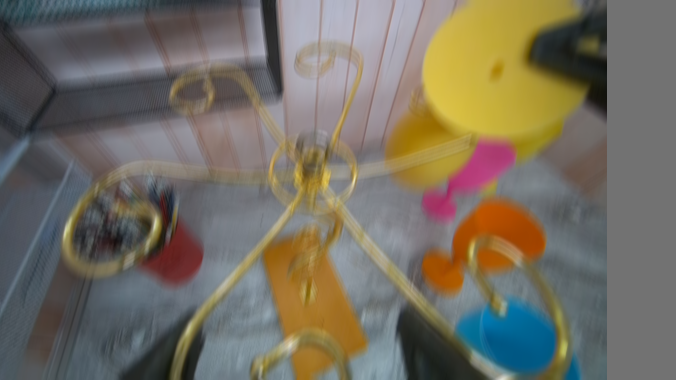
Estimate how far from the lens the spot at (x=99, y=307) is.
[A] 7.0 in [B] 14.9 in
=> B
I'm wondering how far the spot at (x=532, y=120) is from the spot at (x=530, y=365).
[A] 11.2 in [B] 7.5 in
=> A
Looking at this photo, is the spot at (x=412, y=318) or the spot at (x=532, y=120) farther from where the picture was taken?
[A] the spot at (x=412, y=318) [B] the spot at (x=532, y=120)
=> B
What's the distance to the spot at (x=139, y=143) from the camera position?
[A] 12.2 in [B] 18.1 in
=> B
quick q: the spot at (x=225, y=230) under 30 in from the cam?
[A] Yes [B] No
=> A
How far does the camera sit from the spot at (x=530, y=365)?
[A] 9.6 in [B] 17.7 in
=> A
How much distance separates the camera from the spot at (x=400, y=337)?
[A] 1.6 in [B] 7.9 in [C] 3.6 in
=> C
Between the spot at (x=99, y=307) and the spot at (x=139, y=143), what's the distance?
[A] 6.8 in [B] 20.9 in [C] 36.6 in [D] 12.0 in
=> D
